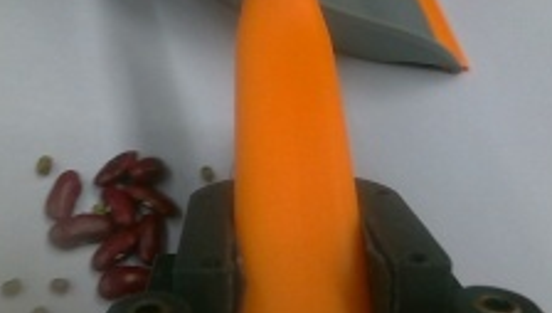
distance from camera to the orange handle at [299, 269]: 3.2 in.
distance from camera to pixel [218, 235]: 3.3 in.
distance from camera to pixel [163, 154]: 6.8 in.
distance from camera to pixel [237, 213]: 3.5 in.
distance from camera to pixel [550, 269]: 7.5 in.
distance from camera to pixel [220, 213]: 3.6 in.
